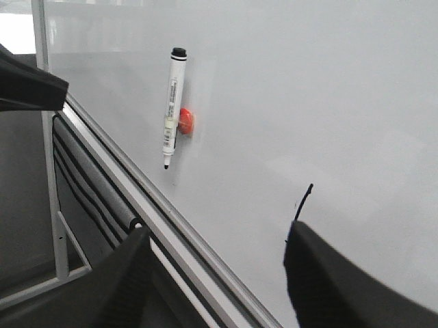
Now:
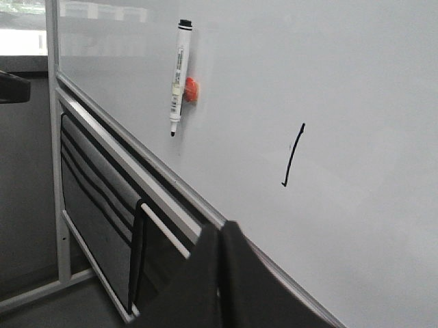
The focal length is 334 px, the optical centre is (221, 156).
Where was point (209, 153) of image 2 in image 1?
[205, 190]
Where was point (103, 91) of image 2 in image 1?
[94, 102]
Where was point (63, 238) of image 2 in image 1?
[60, 238]
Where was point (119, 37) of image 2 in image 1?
[109, 49]
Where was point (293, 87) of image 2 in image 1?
[299, 143]
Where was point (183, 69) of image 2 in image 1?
[176, 102]
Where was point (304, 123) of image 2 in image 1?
[311, 184]
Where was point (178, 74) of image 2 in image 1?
[171, 107]
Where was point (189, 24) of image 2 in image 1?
[184, 54]
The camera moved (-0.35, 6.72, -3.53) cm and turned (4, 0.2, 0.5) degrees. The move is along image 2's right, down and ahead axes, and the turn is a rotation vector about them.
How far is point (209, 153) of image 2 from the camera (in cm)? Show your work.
In image 1: (205, 190)
Lens distortion: small
Without the rotation = (205, 190) rotated by (-4, -0.2, -0.5) degrees = (204, 214)
Shift in y = 214 - 153 = 61 px
Pixels from centre = 214 - 156 = 58 px
Depth = (focal length · move down - pixels from centre · move ahead) / shift = (334 · 6.72 - 58 · (-3.53)) / 61 = (2244.48 - (-204.74)) / 61 = 2449.22 / 61 = 40.2 cm
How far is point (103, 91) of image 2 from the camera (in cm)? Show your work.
In image 1: (94, 102)
Lens distortion: small
Without the rotation = (94, 102) rotated by (-4, -0.2, -0.5) degrees = (93, 127)
Shift in y = 127 - 91 = 36 px
Pixels from centre = 127 - 156 = -29 px
Depth = (focal length · move down - pixels from centre · move ahead) / shift = (334 · 6.72 - (-29) · (-3.53)) / 36 = (2244.48 - 102.37) / 36 = 2142.11 / 36 = 59.5 cm
